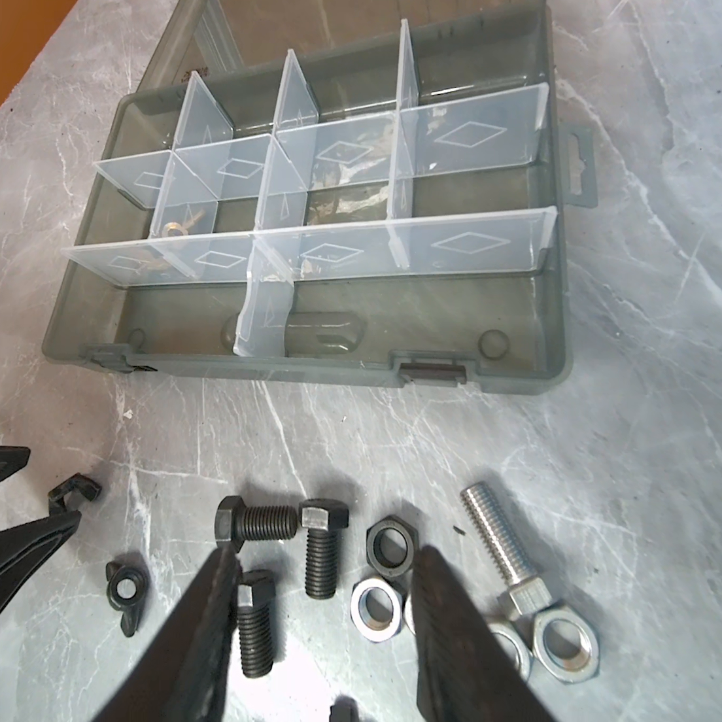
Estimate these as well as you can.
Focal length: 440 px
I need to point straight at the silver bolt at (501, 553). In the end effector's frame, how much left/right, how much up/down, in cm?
The in-plane displacement from the gripper axis to the silver bolt at (501, 553) amounts to 7.9cm to the right and 8.2cm down.
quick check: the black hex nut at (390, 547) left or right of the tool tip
Relative to the gripper, the black hex nut at (390, 547) is on the right.
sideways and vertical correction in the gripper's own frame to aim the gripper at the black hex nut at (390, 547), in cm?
The in-plane displacement from the gripper axis to the black hex nut at (390, 547) amounts to 3.6cm to the right and 10.5cm down.
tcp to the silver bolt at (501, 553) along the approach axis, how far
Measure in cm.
The remaining forward travel before the fingers are even with the silver bolt at (501, 553) is 6.3cm.
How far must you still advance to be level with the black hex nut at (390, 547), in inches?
To be level with the black hex nut at (390, 547), the gripper must still advance 3.3in.
